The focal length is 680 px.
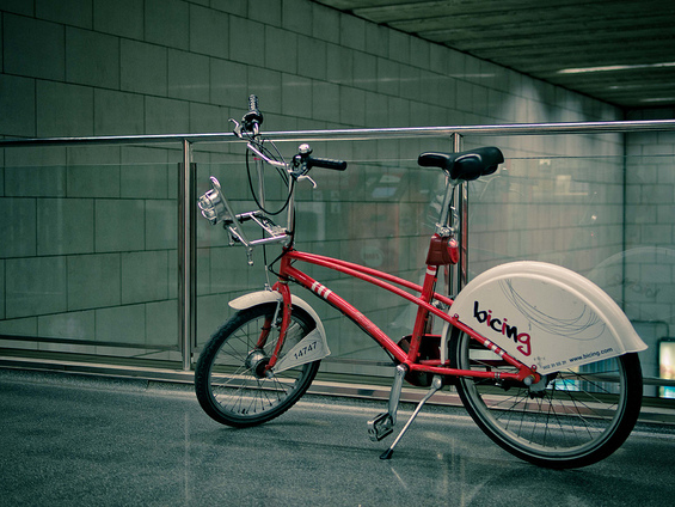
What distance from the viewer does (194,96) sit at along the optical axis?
217 inches

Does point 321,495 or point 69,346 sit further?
point 69,346

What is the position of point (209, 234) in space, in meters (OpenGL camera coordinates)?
(-0.63, 0.09, -3.36)

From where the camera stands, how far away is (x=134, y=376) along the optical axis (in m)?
3.31

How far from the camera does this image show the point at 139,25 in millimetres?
5052

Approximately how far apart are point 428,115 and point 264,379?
21.1 feet

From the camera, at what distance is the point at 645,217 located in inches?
109

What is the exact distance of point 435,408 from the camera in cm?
286

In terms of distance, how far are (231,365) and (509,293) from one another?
1095 mm

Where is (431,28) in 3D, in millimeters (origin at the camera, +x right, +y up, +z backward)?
(1100, 2628, -8005)

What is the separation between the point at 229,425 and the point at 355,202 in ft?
3.89

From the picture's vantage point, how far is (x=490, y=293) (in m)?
2.20

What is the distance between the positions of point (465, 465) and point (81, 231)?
2434 mm

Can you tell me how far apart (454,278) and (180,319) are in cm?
134

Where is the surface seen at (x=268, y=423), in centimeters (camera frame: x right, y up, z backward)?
(-27, -67, -267)

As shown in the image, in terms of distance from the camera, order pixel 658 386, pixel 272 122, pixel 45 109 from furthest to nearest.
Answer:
pixel 272 122 > pixel 45 109 > pixel 658 386

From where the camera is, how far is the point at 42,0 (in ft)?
14.7

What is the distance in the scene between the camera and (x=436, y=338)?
7.81ft

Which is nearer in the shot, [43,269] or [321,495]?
[321,495]

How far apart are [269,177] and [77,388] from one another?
53.2 inches

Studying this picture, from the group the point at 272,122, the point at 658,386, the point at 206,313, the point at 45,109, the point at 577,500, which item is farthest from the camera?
the point at 272,122

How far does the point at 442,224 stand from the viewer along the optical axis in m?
2.27
